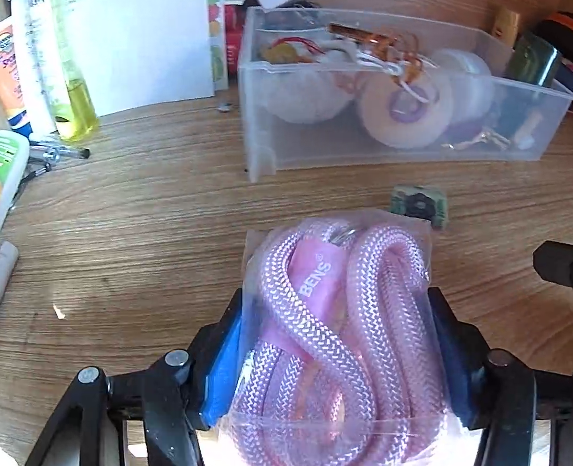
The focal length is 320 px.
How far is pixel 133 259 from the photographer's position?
16.7cm

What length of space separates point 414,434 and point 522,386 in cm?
3.6

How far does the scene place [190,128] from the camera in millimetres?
247

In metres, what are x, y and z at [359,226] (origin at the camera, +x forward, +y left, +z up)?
(0.126, -0.029, 0.002)

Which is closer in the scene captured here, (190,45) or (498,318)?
(498,318)

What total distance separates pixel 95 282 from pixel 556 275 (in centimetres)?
22.5

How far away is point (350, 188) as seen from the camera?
7.82 inches

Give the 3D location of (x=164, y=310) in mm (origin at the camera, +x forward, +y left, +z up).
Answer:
(147, 61, -38)

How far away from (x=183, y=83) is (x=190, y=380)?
0.887 feet

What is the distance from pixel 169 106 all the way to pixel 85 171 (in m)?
0.102

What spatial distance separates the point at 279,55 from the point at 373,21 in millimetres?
174

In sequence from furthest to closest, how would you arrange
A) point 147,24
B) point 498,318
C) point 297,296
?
point 147,24
point 498,318
point 297,296

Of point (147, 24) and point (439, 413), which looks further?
point (147, 24)

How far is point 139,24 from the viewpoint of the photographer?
21.7cm

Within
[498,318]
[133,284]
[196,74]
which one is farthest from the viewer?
[196,74]

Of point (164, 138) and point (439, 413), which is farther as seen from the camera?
point (164, 138)

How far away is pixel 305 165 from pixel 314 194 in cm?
2.2

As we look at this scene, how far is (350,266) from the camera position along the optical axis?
11.2cm

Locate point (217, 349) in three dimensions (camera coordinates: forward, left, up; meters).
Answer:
(0.085, 0.020, -0.032)

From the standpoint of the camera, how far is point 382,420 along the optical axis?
0.080 metres

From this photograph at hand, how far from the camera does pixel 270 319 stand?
0.106 m

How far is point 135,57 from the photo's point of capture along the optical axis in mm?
240

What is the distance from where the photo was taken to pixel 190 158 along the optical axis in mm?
222
